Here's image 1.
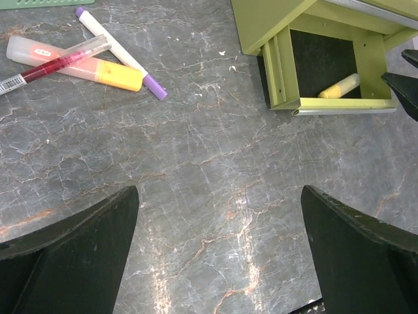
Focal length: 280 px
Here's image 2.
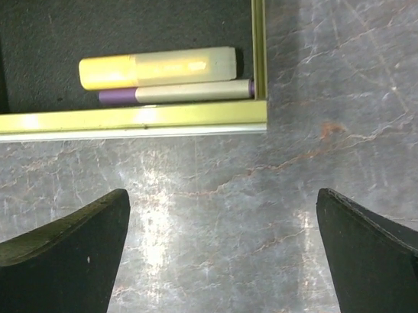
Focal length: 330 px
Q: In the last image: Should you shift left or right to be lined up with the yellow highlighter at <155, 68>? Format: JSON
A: {"estimate": "left"}
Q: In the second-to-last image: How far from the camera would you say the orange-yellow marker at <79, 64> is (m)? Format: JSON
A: {"estimate_m": 0.267}
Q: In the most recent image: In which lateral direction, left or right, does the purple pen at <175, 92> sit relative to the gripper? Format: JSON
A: {"estimate": "left"}
